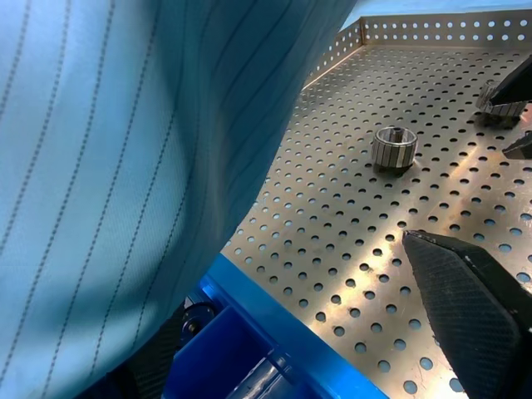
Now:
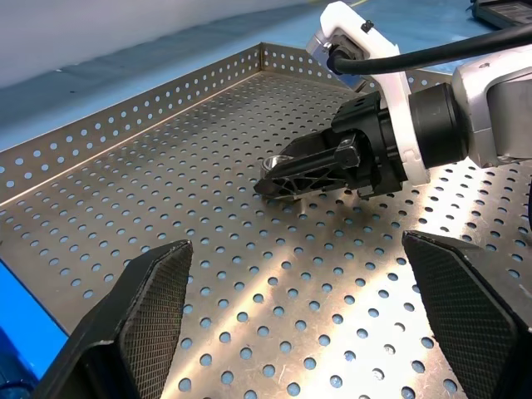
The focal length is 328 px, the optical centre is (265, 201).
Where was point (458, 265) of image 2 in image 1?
on the gripper
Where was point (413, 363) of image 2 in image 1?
hidden
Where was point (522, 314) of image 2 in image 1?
on the gripper
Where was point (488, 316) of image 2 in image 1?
on the gripper
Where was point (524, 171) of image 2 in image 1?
out of view
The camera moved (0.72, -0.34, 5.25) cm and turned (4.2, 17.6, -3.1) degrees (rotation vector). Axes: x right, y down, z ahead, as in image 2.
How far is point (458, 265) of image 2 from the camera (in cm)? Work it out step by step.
Same point in image 1: it moves with the camera, so can't triangulate
Estimated depth ≈ 7.4 cm
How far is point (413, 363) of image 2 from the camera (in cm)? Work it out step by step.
Same point in image 1: hidden, so can't triangulate
Estimated depth ≈ 17.2 cm
